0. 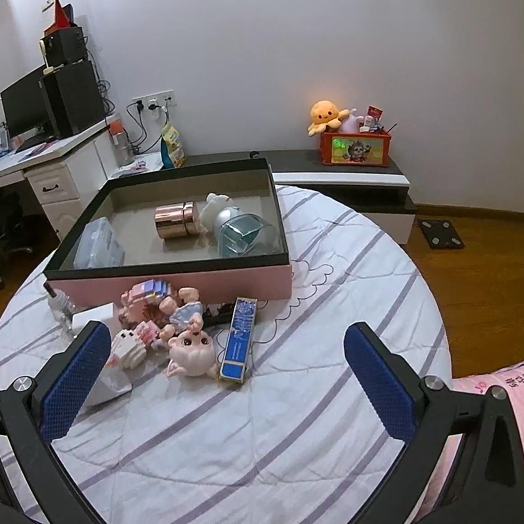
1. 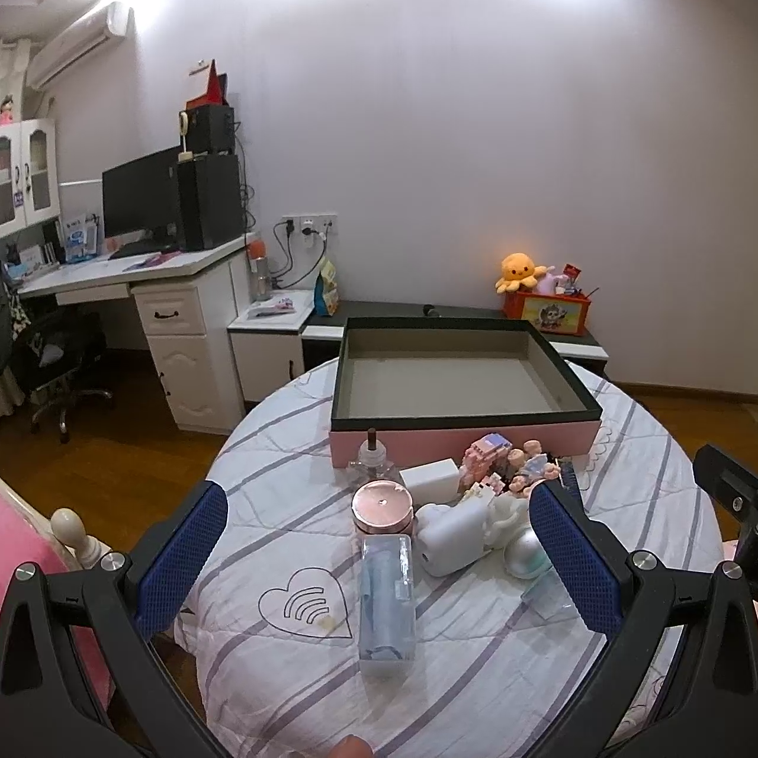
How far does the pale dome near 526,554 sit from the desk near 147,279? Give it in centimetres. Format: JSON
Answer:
{"estimate_cm": 131.8}
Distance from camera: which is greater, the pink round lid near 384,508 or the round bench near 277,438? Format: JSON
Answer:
{"estimate": "round bench"}
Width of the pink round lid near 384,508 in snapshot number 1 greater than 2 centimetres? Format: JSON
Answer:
{"estimate": true}
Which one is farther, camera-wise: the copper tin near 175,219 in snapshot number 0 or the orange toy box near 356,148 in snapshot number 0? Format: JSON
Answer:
{"estimate": "orange toy box"}
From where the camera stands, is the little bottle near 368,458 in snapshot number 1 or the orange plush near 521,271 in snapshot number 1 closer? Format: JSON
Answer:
{"estimate": "little bottle"}
